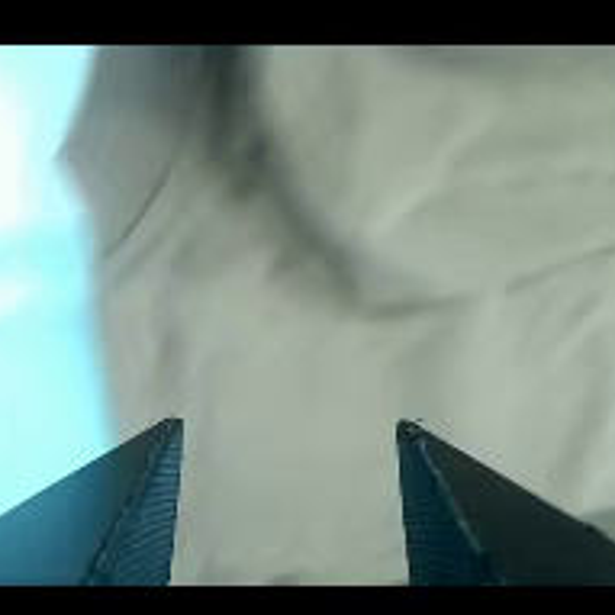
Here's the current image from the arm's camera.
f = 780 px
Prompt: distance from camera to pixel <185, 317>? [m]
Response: That's 0.221 meters.

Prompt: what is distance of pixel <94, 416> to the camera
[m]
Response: It's roughly 0.222 meters from the lens.

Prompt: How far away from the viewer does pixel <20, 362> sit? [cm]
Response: Approximately 20.6 centimeters.

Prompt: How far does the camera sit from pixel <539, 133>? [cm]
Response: About 24.7 centimeters.

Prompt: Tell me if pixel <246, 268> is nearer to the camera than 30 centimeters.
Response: yes

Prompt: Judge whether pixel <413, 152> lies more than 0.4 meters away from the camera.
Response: no

